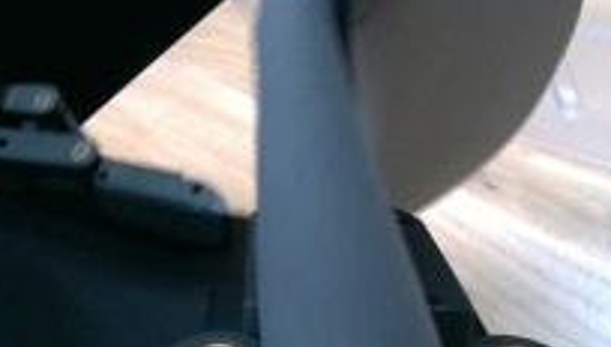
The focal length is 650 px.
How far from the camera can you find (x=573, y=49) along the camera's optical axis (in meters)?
0.222

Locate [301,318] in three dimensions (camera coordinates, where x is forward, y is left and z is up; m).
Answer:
(0.069, 0.000, -0.016)

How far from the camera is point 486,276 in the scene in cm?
24.7

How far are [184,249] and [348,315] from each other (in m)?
0.076

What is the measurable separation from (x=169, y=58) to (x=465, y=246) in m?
0.338

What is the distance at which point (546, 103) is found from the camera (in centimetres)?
25.1

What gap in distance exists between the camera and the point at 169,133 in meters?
0.443

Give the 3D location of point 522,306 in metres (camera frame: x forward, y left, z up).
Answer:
(0.231, -0.077, -0.048)

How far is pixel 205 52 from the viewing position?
501 mm

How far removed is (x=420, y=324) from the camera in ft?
0.229

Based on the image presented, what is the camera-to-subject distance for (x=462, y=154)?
175 mm

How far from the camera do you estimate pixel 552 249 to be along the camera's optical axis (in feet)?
0.792

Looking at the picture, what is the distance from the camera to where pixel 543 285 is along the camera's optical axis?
0.765ft

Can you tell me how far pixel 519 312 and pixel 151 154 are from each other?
0.279 m

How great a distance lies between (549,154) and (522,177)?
15mm

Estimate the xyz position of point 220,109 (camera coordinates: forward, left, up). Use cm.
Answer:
(43.4, 5.7, 4.2)
